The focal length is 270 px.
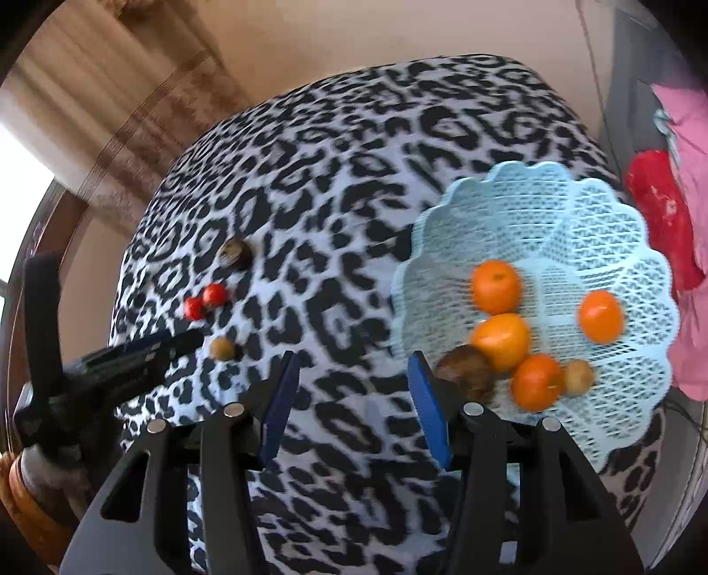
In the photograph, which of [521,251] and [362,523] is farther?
[521,251]

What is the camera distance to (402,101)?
296mm

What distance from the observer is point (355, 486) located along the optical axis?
17.0cm

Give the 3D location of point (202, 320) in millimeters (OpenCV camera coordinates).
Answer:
(-175, 36, 286)

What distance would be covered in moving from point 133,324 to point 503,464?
48.5cm

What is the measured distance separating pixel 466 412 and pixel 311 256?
21.1 cm

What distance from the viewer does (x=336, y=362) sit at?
21.6 centimetres

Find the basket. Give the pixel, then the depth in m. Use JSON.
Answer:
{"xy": [575, 212], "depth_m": 0.155}

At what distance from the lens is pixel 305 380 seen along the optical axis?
22.0 centimetres

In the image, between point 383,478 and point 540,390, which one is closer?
point 540,390

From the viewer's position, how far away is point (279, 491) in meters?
0.18

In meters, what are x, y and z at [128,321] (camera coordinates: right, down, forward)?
(-0.366, 0.051, 0.334)

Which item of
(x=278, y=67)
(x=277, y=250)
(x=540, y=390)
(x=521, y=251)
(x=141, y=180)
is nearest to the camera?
(x=540, y=390)

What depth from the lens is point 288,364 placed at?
0.11 m

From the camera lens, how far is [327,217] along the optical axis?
0.27 m

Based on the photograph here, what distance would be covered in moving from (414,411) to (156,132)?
102.4 cm

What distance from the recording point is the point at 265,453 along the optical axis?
0.07 meters

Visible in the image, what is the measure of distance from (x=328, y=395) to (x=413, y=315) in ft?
0.33
